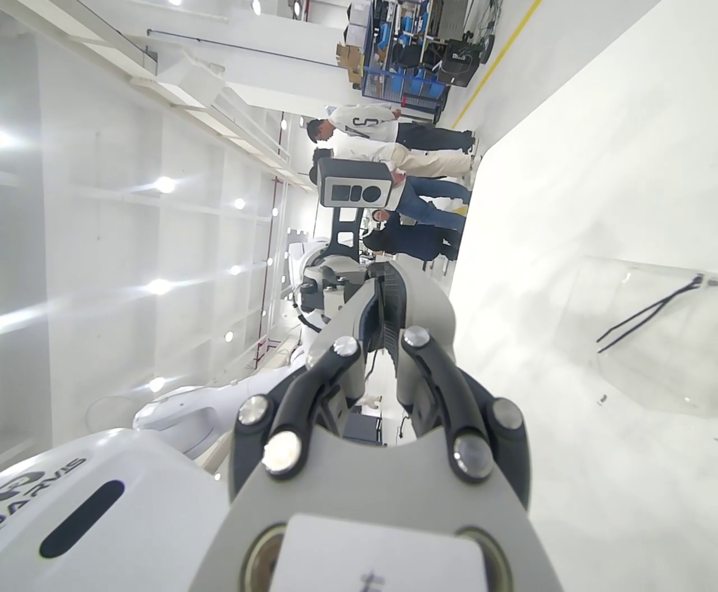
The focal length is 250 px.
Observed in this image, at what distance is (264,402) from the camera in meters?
0.075

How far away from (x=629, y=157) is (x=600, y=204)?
0.047m

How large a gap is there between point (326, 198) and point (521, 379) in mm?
333

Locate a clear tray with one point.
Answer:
(663,371)

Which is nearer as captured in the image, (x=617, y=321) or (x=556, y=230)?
(x=617, y=321)

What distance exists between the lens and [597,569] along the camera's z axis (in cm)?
20.1

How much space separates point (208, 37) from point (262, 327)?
20.389 ft

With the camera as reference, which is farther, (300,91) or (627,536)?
(300,91)

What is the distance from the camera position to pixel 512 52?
7.091 feet

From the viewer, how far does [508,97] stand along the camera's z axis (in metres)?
2.090

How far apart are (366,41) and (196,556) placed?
541.9 cm

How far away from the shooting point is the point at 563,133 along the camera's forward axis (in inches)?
13.83

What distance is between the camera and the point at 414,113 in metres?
4.584

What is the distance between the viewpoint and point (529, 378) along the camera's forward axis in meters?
0.318

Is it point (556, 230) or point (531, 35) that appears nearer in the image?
point (556, 230)

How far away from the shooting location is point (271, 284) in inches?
282.54

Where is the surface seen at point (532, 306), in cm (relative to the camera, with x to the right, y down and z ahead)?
(20.8, 4.1, 34.1)

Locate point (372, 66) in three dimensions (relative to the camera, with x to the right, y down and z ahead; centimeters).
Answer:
(-13.7, -341.1, 405.8)
